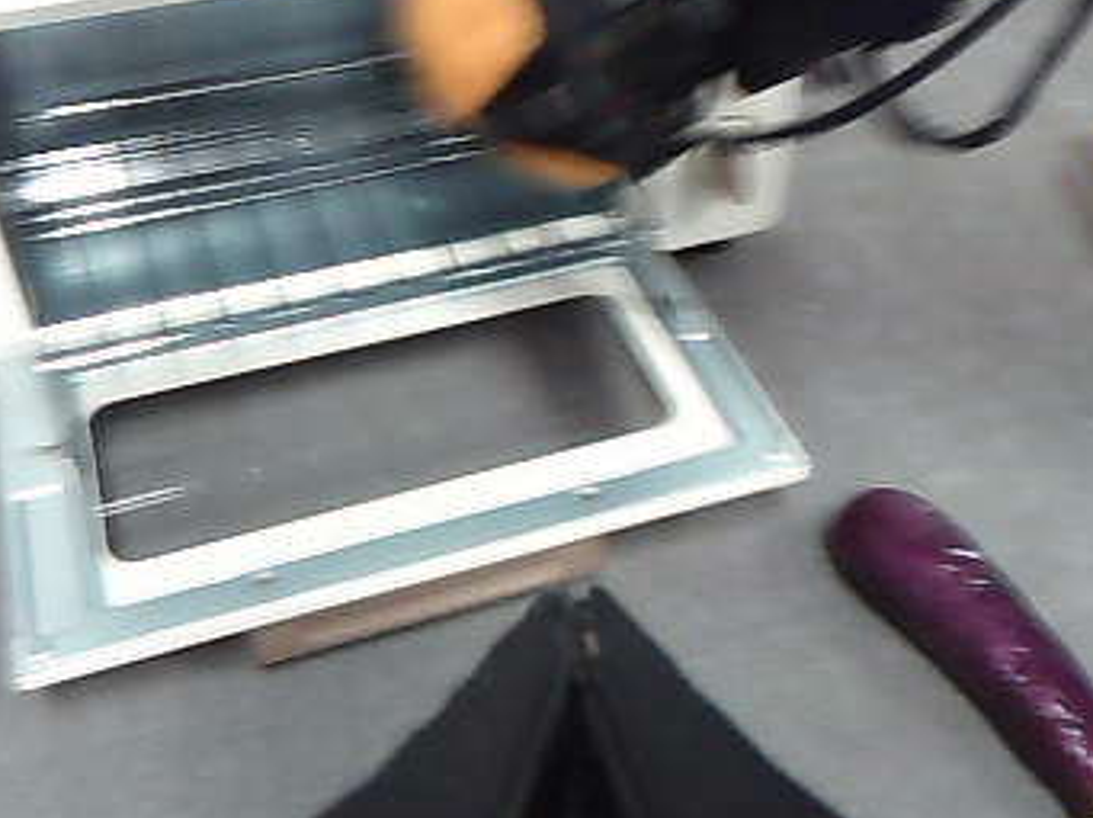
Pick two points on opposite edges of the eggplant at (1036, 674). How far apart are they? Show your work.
Physical size ≈ 3.5 cm
Opposite edges: (990, 720), (1064, 649)
Size in the image = √((1064 - 990)² + (720 - 649)²) = 103 px
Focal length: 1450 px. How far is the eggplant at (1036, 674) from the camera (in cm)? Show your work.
Distance from the camera = focal length · physical size / size in the image = 1450 · 3.5 / 103 = 49.3 cm
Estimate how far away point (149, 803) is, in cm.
49.7
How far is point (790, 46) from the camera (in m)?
0.42
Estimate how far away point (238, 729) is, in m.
0.52
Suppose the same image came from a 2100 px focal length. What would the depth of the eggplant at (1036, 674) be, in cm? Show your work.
Distance from the camera = focal length · physical size / size in the image = 2100 · 3.5 / 103 = 71.4 cm
